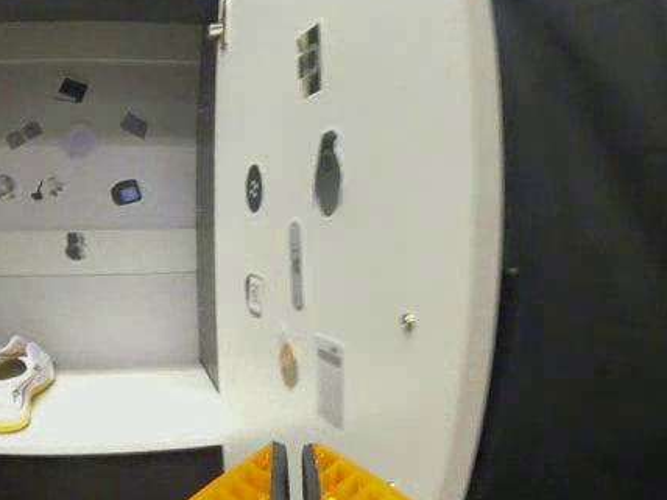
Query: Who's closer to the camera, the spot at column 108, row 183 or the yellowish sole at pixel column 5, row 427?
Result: The yellowish sole at pixel column 5, row 427.
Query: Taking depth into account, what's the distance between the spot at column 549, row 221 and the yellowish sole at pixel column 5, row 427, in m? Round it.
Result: 1.04 m.
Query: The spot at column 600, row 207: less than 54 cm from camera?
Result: No.
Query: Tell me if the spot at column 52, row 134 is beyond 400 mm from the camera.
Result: Yes.
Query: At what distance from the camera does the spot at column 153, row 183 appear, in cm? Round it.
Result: 71 cm.
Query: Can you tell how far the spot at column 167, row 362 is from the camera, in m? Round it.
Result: 0.74 m.
